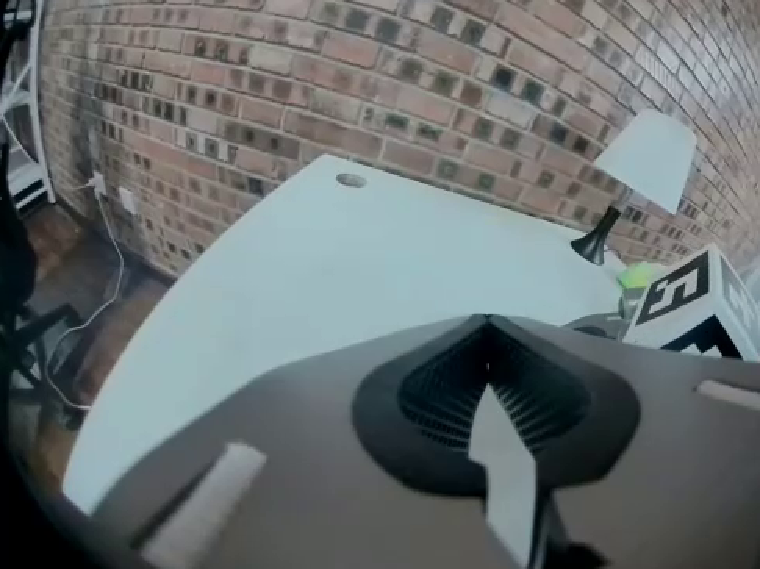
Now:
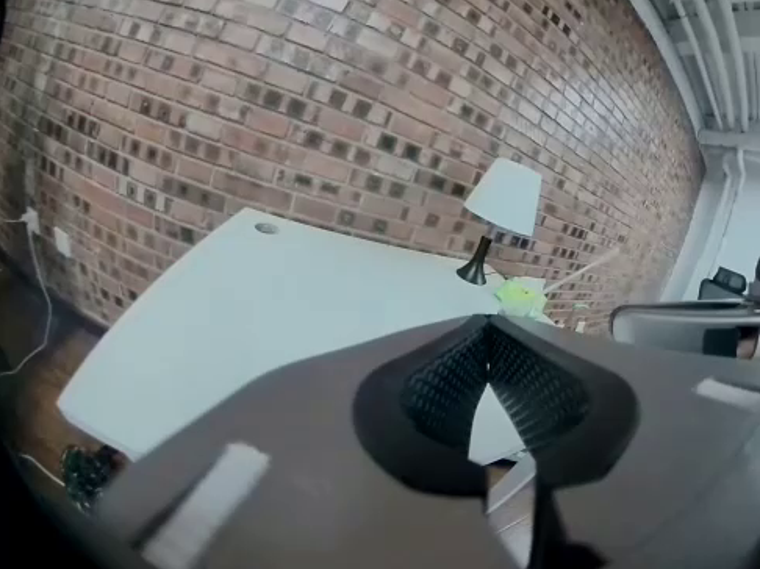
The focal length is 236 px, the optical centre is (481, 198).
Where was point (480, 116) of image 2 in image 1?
[615, 54]
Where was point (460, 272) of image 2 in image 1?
[576, 246]
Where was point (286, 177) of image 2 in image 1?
[376, 117]
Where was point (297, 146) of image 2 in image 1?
[390, 78]
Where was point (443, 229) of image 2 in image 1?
[556, 190]
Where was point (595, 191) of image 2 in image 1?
[716, 165]
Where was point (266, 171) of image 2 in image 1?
[350, 109]
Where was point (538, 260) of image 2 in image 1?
[646, 236]
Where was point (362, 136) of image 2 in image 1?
[472, 67]
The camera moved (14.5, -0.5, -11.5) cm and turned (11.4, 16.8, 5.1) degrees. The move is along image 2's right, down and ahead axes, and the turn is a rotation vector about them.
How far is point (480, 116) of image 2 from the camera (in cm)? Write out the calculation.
Match in image 1: (615, 54)
Lens distortion: too large to triangulate
Depth ≈ 74.5 cm
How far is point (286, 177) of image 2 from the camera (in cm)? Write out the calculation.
Match in image 1: (376, 117)
Lens distortion: too large to triangulate
Depth ≈ 51.2 cm
